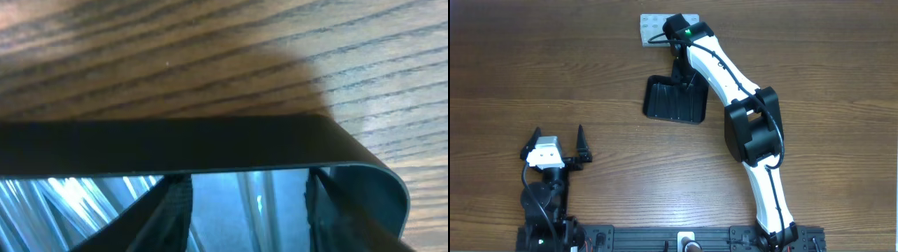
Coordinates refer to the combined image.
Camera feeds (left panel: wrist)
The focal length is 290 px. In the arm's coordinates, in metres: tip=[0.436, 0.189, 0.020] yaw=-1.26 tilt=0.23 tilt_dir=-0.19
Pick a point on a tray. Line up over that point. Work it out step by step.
Tray: at (144, 146)
Going straight down, the gripper lands at: (247, 132)
Gap right in the picture ≈ -0.035 m
Gap up in the picture ≈ 0.013 m, after correcting for the viewing angle (in raw pixels, the point is below the landing spot)
Picture right, in the arm's axes = (cos(yaw), sin(yaw)) = (cos(-1.26), sin(-1.26)) = (0.306, -0.952)
Picture up, in the arm's axes = (-sin(yaw), cos(yaw)) = (0.952, 0.306)
Move = gap right * picture right + gap up * picture up = -0.035 * (0.306, -0.952) + 0.013 * (0.952, 0.306) = (0.002, 0.037) m
New position = tip + move = (0.436, 0.189) + (0.002, 0.037) = (0.438, 0.226) m
Length of the move = sqrt(0.002^2 + 0.037^2) = 0.037 m
Already lined up (within 0.02 m)? 0.037 >= 0.02, so no
